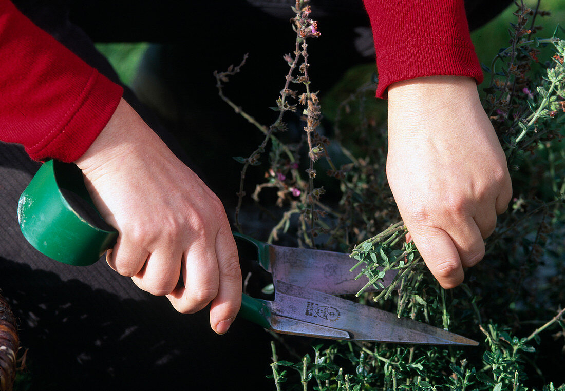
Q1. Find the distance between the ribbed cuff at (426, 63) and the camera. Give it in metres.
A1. Close to 0.38 meters.

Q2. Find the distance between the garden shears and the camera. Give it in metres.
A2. Close to 0.46 meters.

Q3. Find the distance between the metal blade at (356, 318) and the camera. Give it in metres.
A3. Close to 0.44 meters.

